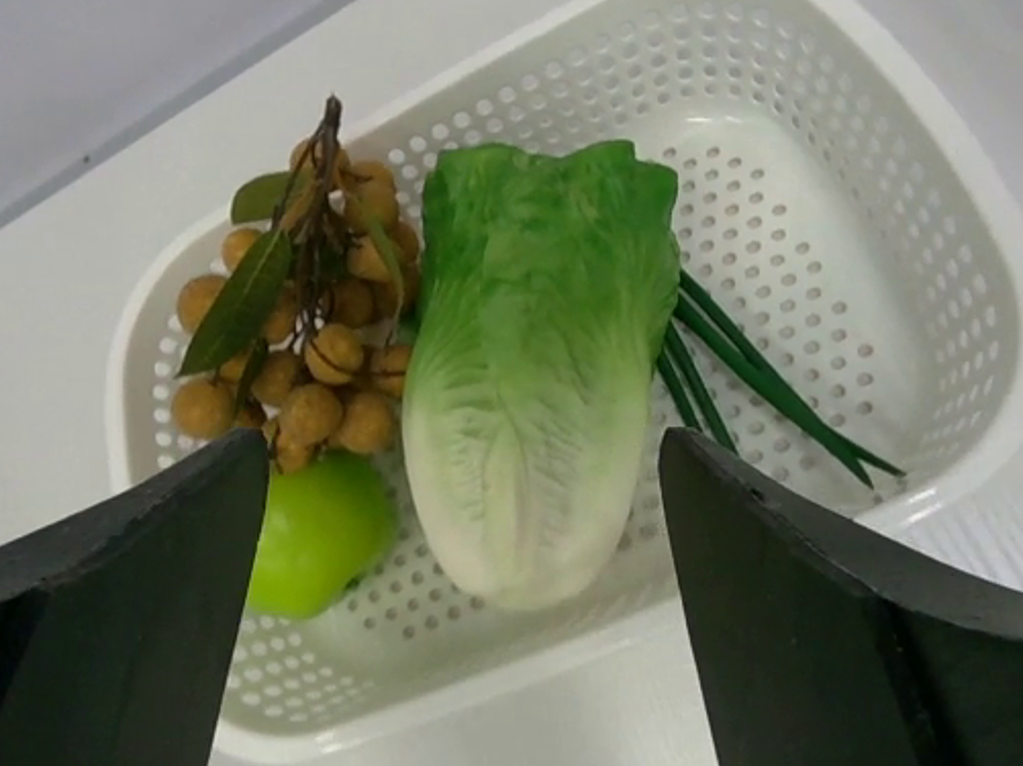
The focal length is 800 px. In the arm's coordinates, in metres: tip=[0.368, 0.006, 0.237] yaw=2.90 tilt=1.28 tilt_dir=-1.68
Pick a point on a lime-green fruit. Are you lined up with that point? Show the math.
Lime-green fruit: pixel (329, 513)
Going straight down, the gripper lands at: (662, 562)
Error right in the picture ~ -0.122 m
Error up in the picture ~ 0.016 m
Picture right, in the arm's axes = (cos(yaw), sin(yaw)) = (cos(2.90), sin(2.90)) = (-0.971, 0.239)
Picture up, in the arm's axes = (-sin(yaw), cos(yaw)) = (-0.239, -0.971)
Move = error right * picture right + error up * picture up = -0.122 * (-0.971, 0.239) + 0.016 * (-0.239, -0.971) = (0.115, -0.045) m
Target = tip + move = (0.368, 0.006) + (0.115, -0.045) = (0.483, -0.039) m
Distance to move = sqrt(0.115**2 + (-0.045)**2) = 0.123 m
Lined up (within 0.02 m)? 0.123 >= 0.02, so no
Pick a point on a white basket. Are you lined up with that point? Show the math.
White basket: pixel (846, 217)
Going straight down, the gripper lands at: (662, 562)
Error right in the picture ~ 0.092 m
Error up in the picture ~ 0.139 m
Picture right, in the arm's axes = (cos(yaw), sin(yaw)) = (cos(2.90), sin(2.90)) = (-0.971, 0.239)
Picture up, in the arm's axes = (-sin(yaw), cos(yaw)) = (-0.239, -0.971)
Move = error right * picture right + error up * picture up = 0.092 * (-0.971, 0.239) + 0.139 * (-0.239, -0.971) = (-0.123, -0.113) m
Target = tip + move = (0.368, 0.006) + (-0.123, -0.113) = (0.245, -0.107) m
Distance to move = sqrt((-0.123)**2 + (-0.113)**2) = 0.167 m
Lined up (within 0.02 m)? 0.167 >= 0.02, so no
